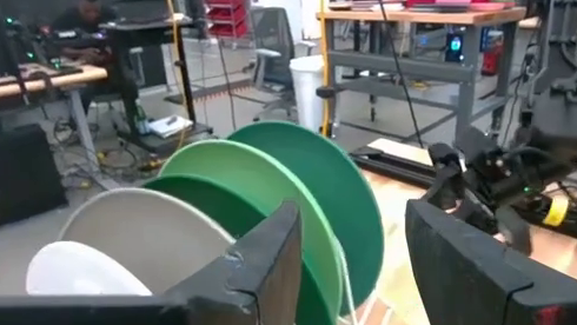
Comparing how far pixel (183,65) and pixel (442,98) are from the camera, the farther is pixel (183,65).
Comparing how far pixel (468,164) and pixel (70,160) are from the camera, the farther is pixel (70,160).
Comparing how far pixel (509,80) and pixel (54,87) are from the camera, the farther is pixel (509,80).
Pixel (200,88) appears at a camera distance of three hundred eighty-three centimetres.
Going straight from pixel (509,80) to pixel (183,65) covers two hundred thirty-seven centimetres.
